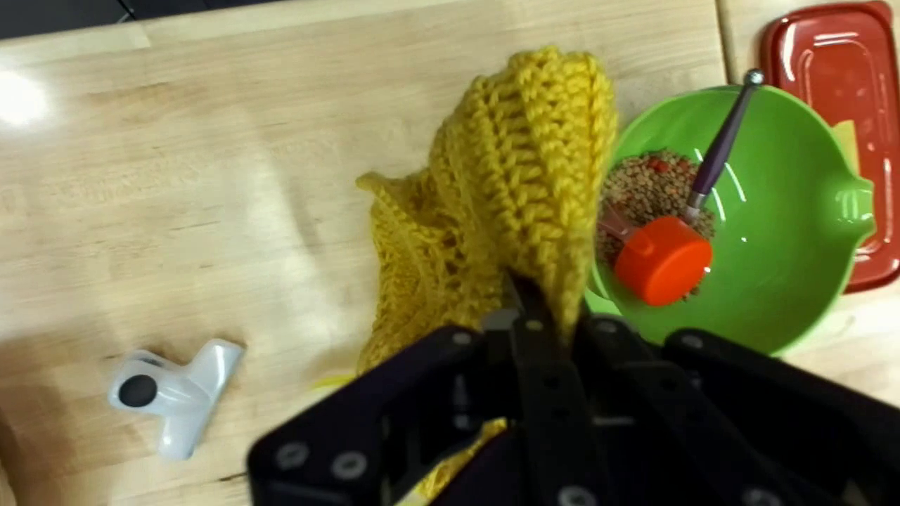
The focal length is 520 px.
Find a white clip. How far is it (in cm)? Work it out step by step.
Position in the image: (175, 397)
Opposite edges: (121, 361), (215, 408)
Span in the image = √((215 − 121)² + (408 − 361)²) = 105 px
Real span ≈ 7.0 cm
Depth = focal length × real span ÷ span in the image = 520 × 7.0 ÷ 105 = 34.7 cm
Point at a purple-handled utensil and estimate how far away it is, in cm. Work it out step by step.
Position in the image: (722, 144)
Opposite edges: (689, 212), (758, 69)
Span in the image = √((758 − 689)² + (212 − 69)²) = 159 px
Real span ≈ 10.2 cm
Depth = focal length × real span ÷ span in the image = 520 × 10.2 ÷ 159 = 33.4 cm
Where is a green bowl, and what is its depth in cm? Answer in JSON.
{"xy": [780, 204], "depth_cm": 39.0}
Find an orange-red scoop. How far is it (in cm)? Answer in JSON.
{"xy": [664, 259], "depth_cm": 34.8}
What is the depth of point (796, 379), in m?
0.107
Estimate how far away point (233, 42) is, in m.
0.370
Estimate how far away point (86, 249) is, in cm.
36.5
